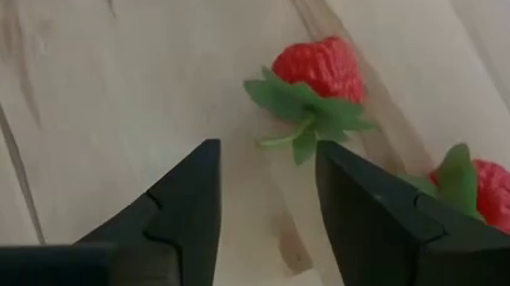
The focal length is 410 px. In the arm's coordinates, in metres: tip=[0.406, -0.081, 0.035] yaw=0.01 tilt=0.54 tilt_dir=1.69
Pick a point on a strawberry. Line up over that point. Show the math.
Strawberry: pixel (317, 74)
Spot straight below the gripper: (277, 159)
Error right in the picture ≈ 0.012 m
Error up in the picture ≈ 0.026 m
Picture right, in the arm's axes = (cos(yaw), sin(yaw)) = (cos(0.01), sin(0.01)) = (1.000, 0.010)
Picture up, in the arm's axes = (-sin(yaw), cos(yaw)) = (-0.010, 1.000)
Move = error right × picture right + error up × picture up = 0.012 × (1.000, 0.010) + 0.026 × (-0.010, 1.000) = (0.012, 0.026) m
Target = tip + move = (0.406, -0.081) + (0.012, 0.026) = (0.418, -0.055) m
Distance to move = √(0.012² + 0.026²) = 0.029 m
Lined up before moving (within 0.02 m)? 0.029 ≥ 0.02, so no
